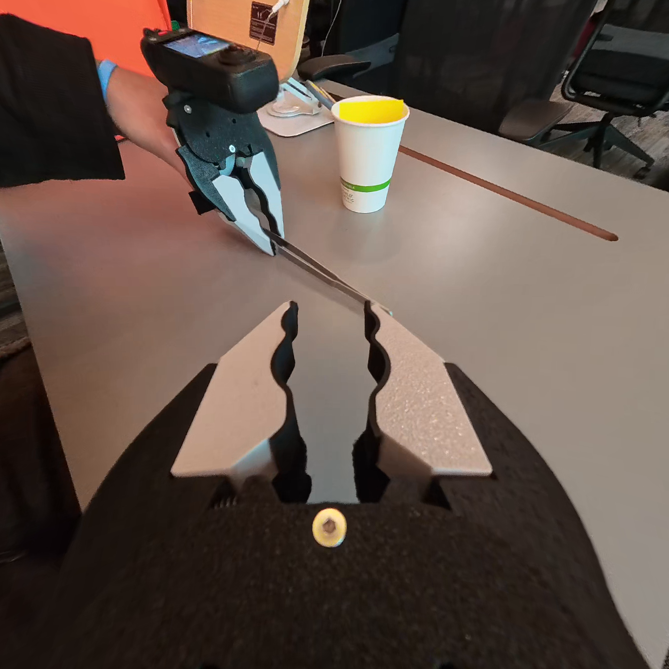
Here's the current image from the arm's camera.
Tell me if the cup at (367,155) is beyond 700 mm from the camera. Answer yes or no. No.
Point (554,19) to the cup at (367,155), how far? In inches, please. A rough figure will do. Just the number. 29
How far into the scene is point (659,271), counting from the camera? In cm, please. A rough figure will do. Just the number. 32
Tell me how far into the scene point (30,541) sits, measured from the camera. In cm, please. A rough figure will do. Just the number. 23
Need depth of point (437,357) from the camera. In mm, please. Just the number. 96
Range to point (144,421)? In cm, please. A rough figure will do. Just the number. 23
